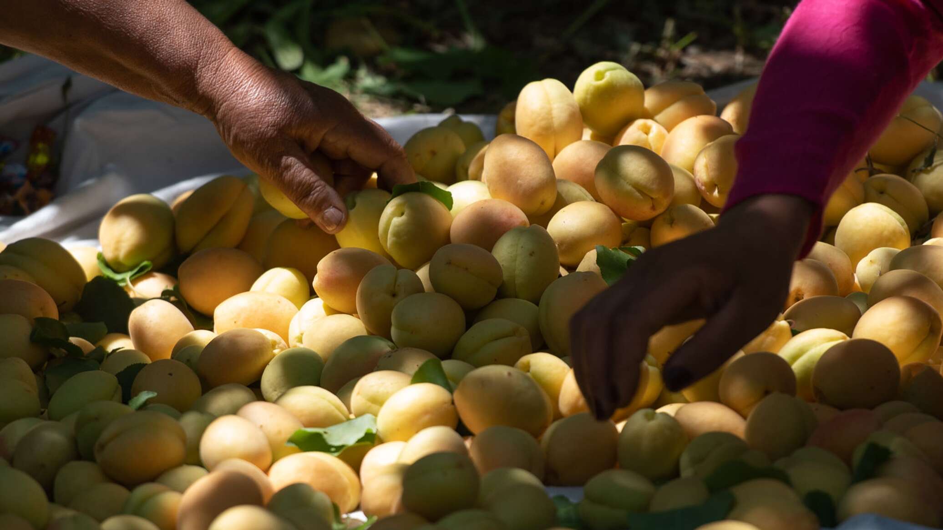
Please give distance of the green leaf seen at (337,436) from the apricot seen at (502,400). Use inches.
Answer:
3.2 inches
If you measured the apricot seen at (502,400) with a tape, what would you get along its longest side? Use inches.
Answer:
1.9 inches
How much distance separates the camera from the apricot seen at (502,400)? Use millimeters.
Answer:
654 millimeters
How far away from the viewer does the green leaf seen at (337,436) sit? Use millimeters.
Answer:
662 millimeters
